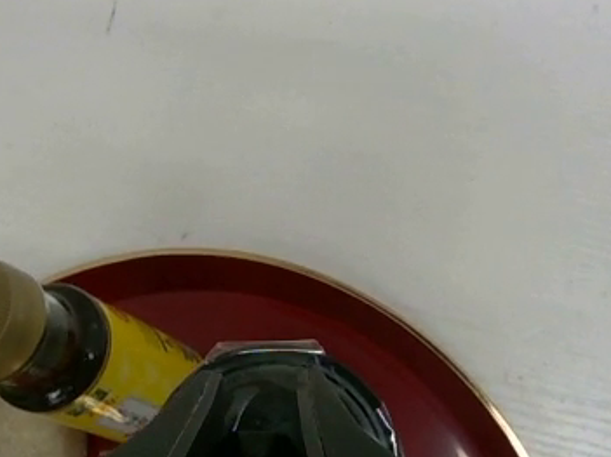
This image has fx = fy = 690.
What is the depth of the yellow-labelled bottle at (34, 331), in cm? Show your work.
Actual size: about 3.3 cm
Opposite edges: (4, 398), (57, 283)
Size in the image = sqrt((57 - 4)^2 + (398 - 283)^2) = 127 px
Depth = focal length * actual size / size in the image = 690 * 3.3 / 127 = 17.9 cm
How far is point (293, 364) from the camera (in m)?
0.16
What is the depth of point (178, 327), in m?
0.30
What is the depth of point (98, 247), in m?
0.32
